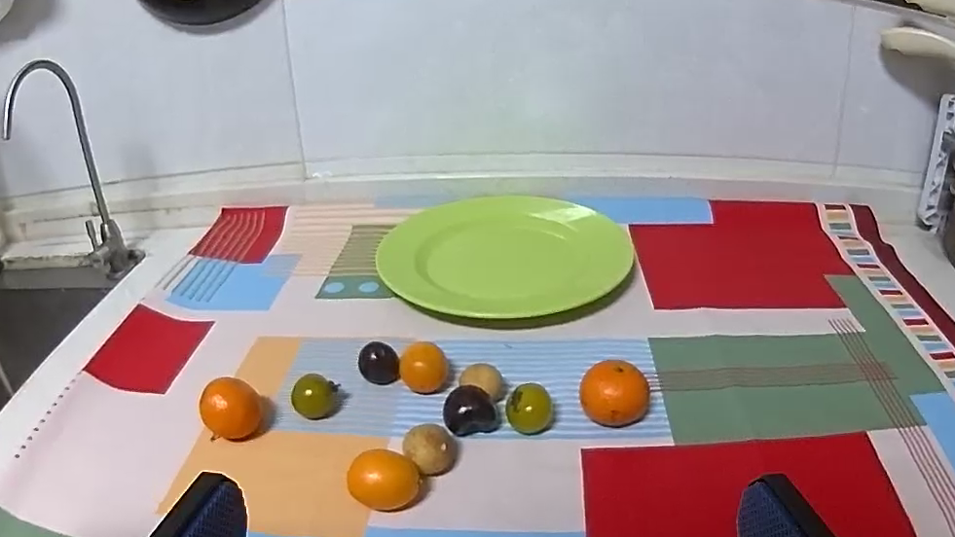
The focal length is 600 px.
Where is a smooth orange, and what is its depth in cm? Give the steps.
Location: (615, 391)
Edges: (579, 393), (649, 393)
Size in the image = 649 − 579 = 70 px
Real size ≈ 4.1 cm
Distance = focal length × real size / size in the image = 600 × 4.1 / 70 = 35.1 cm
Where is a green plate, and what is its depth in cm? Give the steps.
Location: (491, 255)
Edges: (376, 261), (633, 254)
Size in the image = √((633 − 376)² + (261 − 254)²) = 257 px
Real size ≈ 21.7 cm
Distance = focal length × real size / size in the image = 600 × 21.7 / 257 = 50.7 cm
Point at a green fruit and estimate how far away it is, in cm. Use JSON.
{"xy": [529, 409], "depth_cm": 33.4}
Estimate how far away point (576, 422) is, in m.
0.352
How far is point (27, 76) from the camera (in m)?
0.556
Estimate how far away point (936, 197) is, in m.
0.540
